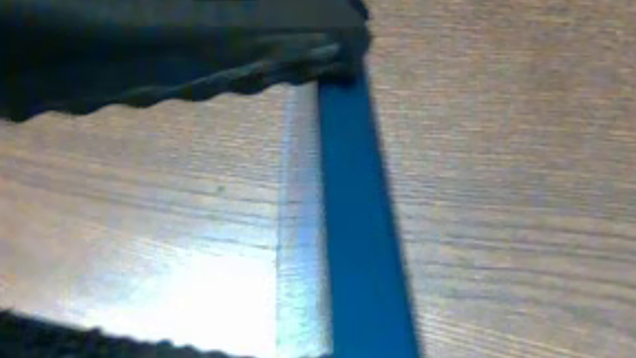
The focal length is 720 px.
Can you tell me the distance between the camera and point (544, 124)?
0.816 feet

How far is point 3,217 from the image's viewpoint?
425mm

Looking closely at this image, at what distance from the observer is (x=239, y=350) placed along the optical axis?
34.5 centimetres

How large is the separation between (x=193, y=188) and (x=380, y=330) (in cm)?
28.6

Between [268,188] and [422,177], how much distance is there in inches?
2.95

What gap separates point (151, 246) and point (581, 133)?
0.714ft

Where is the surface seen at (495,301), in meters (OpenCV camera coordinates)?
(0.068, 0.046, 0.271)

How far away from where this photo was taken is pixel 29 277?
0.42 m

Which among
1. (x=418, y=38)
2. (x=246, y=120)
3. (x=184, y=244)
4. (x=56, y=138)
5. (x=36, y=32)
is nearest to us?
(x=36, y=32)

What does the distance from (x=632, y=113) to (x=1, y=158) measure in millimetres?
339

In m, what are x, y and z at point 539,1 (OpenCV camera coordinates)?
(0.077, -0.062, 0.241)

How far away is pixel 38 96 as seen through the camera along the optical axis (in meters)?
0.08

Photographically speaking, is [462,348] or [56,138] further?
[56,138]

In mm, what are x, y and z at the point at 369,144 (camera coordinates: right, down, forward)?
(6, -4, 84)

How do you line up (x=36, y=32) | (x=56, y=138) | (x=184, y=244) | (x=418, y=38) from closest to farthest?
(x=36, y=32) < (x=418, y=38) < (x=184, y=244) < (x=56, y=138)

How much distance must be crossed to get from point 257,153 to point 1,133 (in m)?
0.18

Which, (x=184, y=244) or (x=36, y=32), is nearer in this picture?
(x=36, y=32)

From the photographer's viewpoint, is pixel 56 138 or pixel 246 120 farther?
pixel 56 138

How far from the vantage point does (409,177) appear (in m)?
0.28

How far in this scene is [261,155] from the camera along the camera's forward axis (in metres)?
0.32

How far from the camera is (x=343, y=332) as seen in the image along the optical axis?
0.209 feet

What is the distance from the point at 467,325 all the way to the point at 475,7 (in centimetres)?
12.2

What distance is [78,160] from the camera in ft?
1.25
